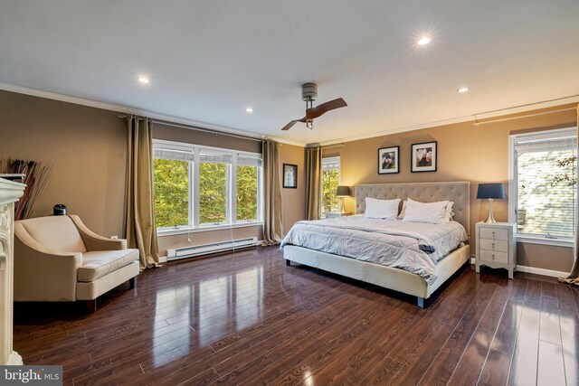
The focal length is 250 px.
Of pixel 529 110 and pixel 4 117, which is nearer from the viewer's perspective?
pixel 4 117

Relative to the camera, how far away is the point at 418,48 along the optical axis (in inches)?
88.9

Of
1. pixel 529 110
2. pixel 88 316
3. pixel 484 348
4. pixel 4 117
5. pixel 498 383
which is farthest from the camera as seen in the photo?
pixel 529 110

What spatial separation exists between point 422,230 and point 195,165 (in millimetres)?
3941

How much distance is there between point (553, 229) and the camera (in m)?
3.58

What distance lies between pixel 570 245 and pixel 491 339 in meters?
2.59

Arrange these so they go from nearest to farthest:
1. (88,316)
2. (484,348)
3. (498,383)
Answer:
(498,383)
(484,348)
(88,316)

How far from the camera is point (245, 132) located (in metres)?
5.40

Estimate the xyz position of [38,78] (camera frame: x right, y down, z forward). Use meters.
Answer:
(-2.89, -1.32, 2.89)

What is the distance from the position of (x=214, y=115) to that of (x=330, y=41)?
2.68 metres

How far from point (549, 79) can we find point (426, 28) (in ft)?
6.75

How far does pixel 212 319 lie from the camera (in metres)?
2.43

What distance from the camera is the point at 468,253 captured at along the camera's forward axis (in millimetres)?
4059

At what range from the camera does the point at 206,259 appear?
4.56 meters

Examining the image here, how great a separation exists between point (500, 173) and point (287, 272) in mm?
3696

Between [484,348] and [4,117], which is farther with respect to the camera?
[4,117]

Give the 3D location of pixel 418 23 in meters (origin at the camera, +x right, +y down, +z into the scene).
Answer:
(0.98, -1.30, 1.91)

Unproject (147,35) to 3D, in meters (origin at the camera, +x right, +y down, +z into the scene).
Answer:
(-1.19, -1.32, 2.10)

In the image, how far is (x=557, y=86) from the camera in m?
3.03

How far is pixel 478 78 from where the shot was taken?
2.81m

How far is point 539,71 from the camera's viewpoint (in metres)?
2.67

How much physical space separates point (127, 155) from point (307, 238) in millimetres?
3079

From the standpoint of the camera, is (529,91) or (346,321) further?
(529,91)
